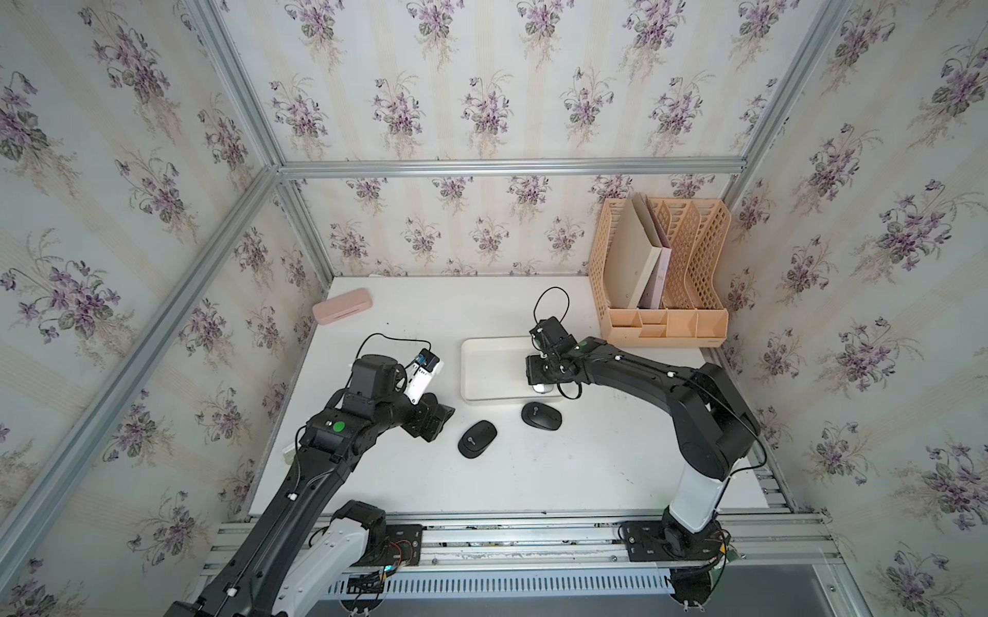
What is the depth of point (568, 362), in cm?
68.0
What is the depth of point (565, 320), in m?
0.850
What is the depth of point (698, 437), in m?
0.479
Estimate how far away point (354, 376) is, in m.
0.561
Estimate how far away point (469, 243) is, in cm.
117.7
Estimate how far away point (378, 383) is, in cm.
55.5
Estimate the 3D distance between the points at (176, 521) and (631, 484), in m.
0.882
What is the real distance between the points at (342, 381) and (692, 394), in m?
0.497
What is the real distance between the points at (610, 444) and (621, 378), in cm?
36.4
